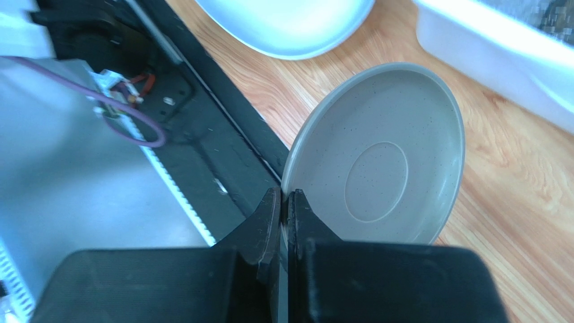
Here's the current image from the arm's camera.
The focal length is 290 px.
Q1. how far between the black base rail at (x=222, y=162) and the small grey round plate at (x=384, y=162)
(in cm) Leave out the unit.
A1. 25.7

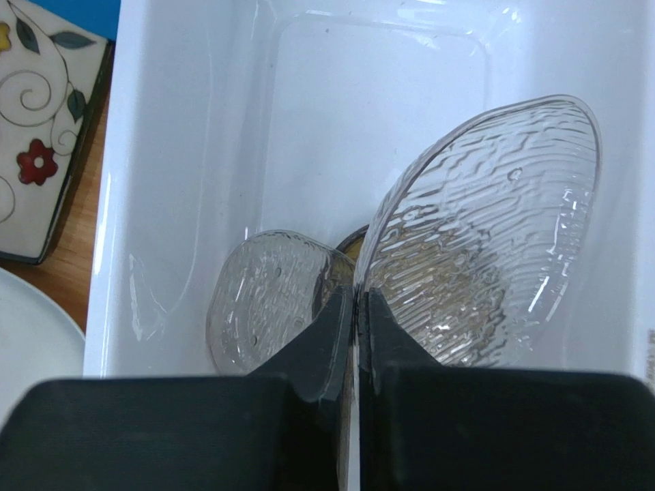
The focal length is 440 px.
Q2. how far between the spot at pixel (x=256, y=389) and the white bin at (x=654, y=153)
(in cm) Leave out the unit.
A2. 29.8

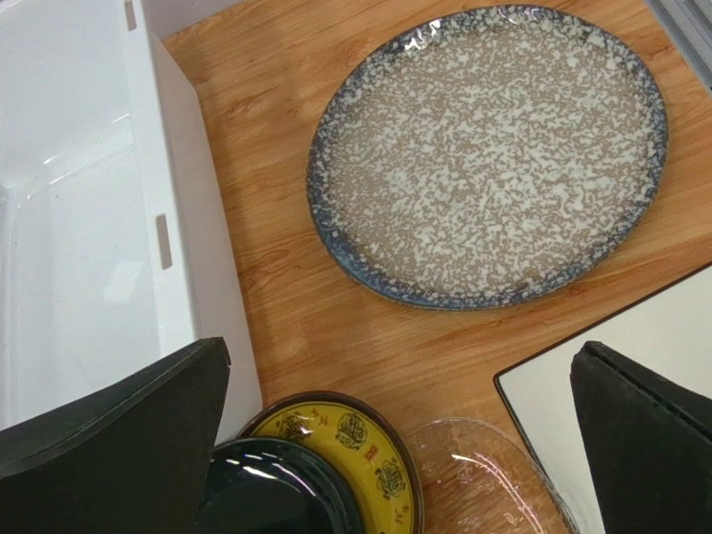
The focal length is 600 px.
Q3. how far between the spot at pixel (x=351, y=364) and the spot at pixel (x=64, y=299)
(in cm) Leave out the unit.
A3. 29.1

